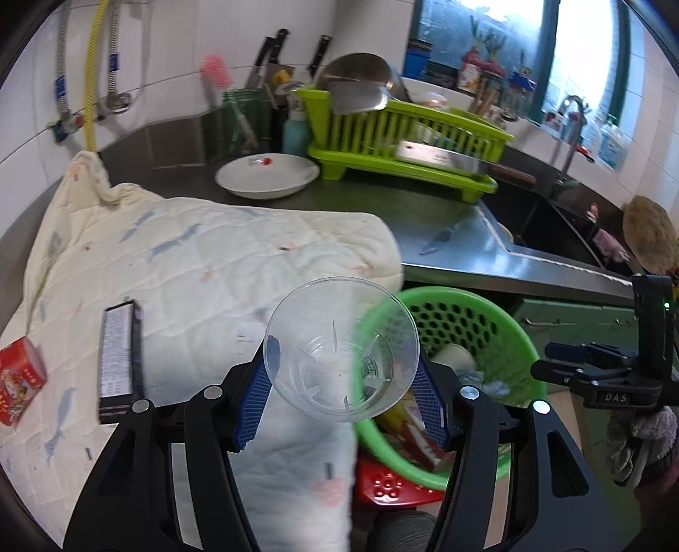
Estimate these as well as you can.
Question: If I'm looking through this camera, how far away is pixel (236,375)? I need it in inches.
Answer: I'd say 3.3 in.

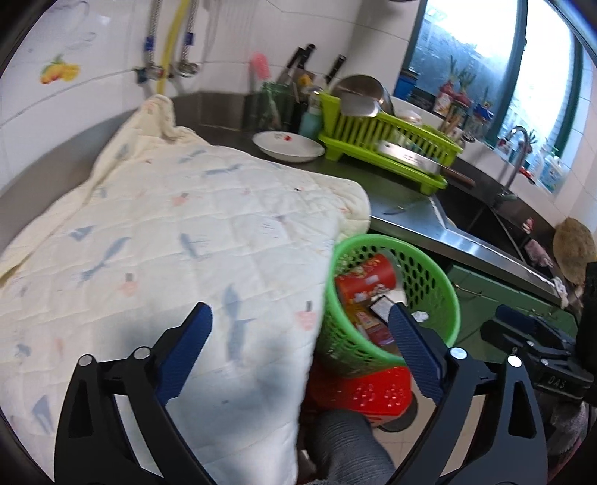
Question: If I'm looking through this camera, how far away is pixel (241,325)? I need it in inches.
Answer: I'd say 8.6 in.

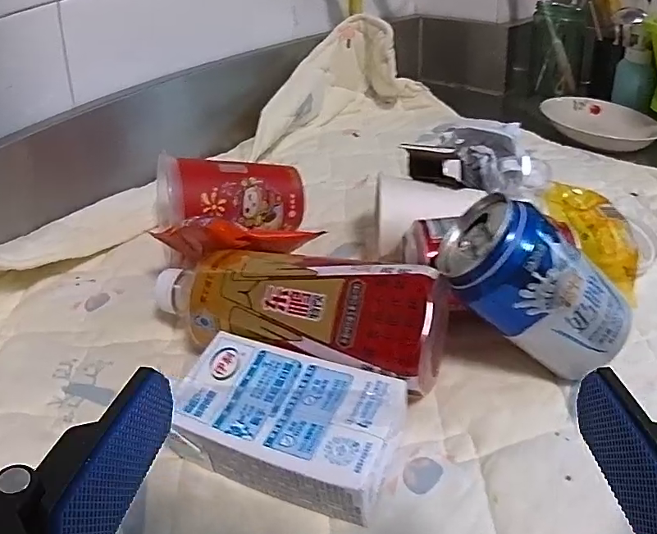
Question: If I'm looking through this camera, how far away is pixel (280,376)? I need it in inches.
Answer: I'd say 9.7 in.

